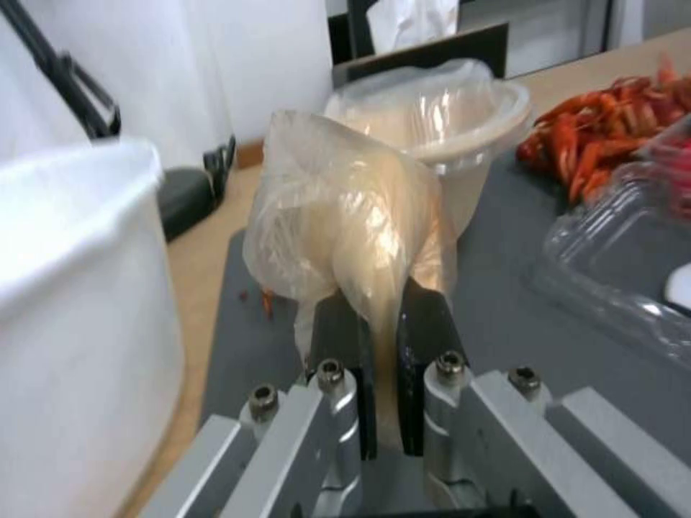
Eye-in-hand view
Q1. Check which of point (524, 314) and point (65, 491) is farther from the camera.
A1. point (524, 314)

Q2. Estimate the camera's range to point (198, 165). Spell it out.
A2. fifty-two centimetres

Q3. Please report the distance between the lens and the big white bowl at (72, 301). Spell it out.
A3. eleven centimetres

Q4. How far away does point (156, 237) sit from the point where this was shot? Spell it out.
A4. sixteen centimetres

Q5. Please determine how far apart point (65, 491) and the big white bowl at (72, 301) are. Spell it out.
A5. five centimetres

